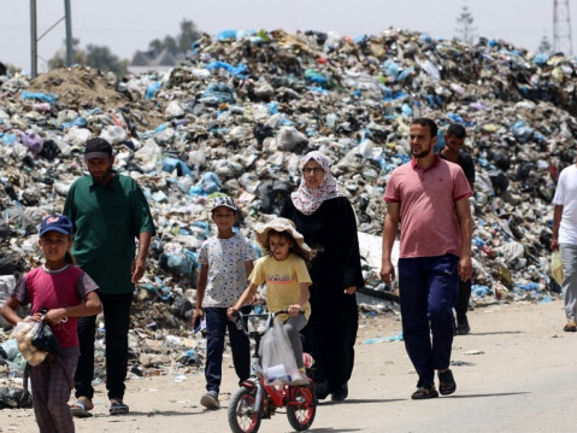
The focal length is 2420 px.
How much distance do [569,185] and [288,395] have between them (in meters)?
9.04

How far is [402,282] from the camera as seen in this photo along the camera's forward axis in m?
15.7

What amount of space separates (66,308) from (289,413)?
2538 millimetres

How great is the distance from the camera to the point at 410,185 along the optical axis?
51.6 ft

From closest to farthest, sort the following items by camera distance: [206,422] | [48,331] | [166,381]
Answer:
[48,331], [206,422], [166,381]

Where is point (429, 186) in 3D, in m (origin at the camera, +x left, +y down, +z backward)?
(-0.91, -0.19, -15.59)

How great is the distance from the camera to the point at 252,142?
3528cm

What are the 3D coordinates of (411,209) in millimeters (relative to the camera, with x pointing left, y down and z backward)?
(-796, -47, -15697)

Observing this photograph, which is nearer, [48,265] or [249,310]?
[48,265]

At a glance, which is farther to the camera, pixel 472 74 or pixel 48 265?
pixel 472 74

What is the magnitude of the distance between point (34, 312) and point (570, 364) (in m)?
7.27

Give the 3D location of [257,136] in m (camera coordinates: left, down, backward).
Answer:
(0.46, -1.17, -35.78)

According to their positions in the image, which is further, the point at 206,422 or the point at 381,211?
the point at 381,211

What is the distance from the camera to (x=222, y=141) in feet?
117

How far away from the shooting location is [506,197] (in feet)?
128

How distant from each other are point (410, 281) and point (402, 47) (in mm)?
32661

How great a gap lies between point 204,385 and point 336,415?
4.35 metres

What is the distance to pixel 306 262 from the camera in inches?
592

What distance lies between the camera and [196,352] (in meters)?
22.2

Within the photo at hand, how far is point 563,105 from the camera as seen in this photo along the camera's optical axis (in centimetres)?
4976

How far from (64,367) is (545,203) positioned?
29333 millimetres

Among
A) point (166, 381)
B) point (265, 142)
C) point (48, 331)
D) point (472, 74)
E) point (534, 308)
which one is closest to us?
point (48, 331)

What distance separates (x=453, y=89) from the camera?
46788 mm
